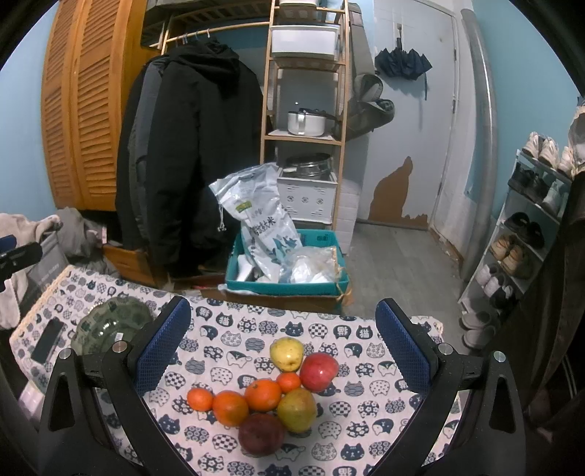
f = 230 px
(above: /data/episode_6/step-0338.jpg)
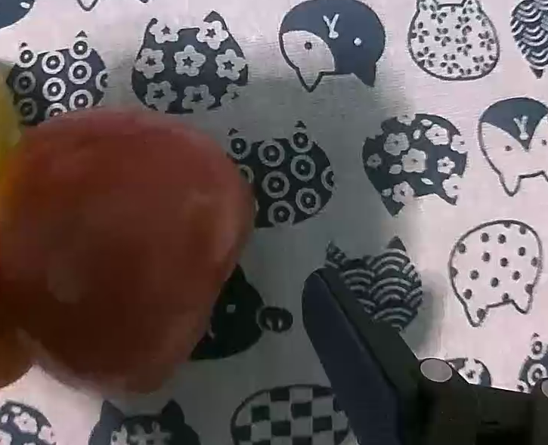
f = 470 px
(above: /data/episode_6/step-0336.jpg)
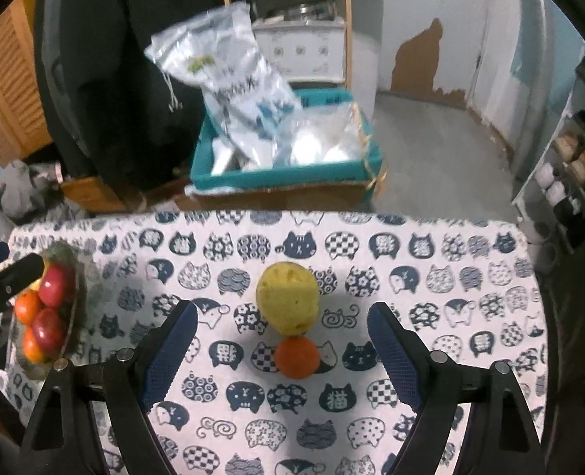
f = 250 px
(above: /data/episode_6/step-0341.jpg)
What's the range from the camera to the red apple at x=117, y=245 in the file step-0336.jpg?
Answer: 8.7 centimetres
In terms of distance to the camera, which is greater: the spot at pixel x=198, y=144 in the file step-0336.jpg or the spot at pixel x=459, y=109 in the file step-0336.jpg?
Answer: the spot at pixel x=459, y=109 in the file step-0336.jpg
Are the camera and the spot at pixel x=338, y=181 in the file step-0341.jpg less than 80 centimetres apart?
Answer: yep
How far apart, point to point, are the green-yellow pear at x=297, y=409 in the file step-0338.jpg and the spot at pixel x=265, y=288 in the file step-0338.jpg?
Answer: 36.8 centimetres
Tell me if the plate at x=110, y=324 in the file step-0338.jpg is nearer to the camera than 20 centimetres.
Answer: nope
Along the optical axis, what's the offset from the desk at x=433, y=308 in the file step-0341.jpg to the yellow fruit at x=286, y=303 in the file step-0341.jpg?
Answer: -4.0 centimetres
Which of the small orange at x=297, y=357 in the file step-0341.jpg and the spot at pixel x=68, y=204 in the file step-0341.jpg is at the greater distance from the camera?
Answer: the spot at pixel x=68, y=204 in the file step-0341.jpg
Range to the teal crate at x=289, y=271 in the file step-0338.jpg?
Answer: 65.8 centimetres
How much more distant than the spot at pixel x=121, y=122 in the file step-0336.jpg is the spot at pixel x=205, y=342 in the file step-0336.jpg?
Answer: 5.3 centimetres
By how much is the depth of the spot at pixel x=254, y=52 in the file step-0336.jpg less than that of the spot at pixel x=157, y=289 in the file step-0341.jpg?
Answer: 11.7 centimetres
